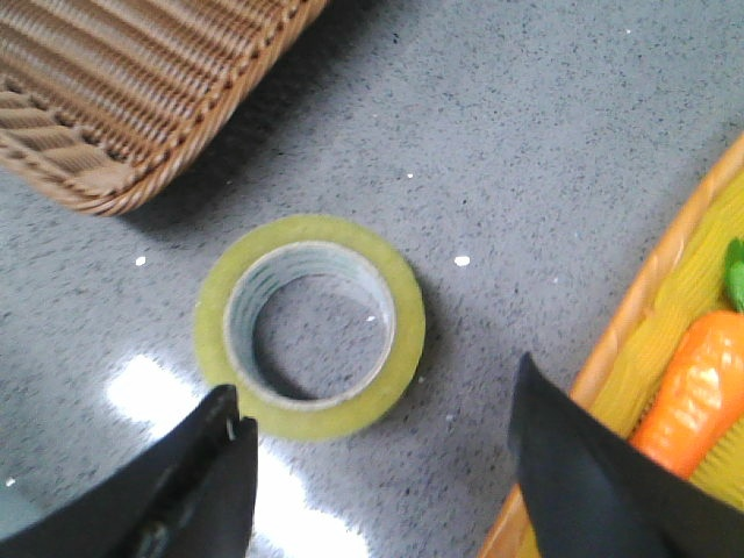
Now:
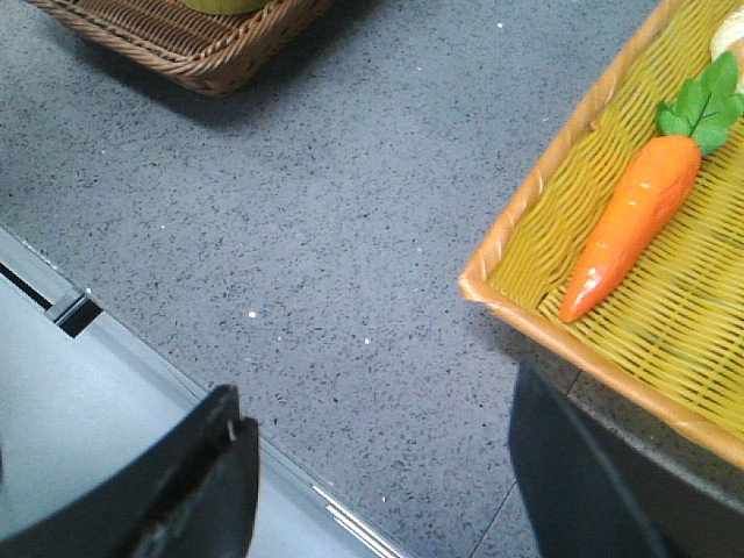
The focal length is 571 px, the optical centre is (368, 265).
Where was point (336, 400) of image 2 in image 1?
out of view
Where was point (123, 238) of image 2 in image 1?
[44, 407]
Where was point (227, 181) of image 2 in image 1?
[171, 322]
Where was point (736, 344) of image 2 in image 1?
out of view
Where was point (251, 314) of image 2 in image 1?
hidden
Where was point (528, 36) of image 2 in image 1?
[563, 94]
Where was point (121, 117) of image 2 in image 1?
[33, 215]
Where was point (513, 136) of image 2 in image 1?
[535, 260]
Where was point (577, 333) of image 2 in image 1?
out of view
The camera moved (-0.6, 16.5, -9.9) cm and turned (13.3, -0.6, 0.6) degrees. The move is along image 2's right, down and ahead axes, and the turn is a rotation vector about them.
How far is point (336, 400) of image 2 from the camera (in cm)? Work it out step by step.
Same point in image 1: out of view, so can't triangulate
Depth by eye ≈ 32.0 cm
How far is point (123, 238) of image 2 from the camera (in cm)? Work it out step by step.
Same point in image 1: (44, 407)
Lens distortion: small
With the camera's turn undone = (44, 407) rotated by (-13.3, 0.6, -0.6) degrees = (25, 562)
Shift in y = 562 - 238 = 324 px
Pixels from centre = 562 - 265 = 297 px
Depth = (focal length * move down - pixels from centre * move ahead) / shift = (571 * 16.5 - 297 * (-9.9)) / 324 = (9421.5 - (-2940.3)) / 324 = 12361.8 / 324 = 38.2 cm
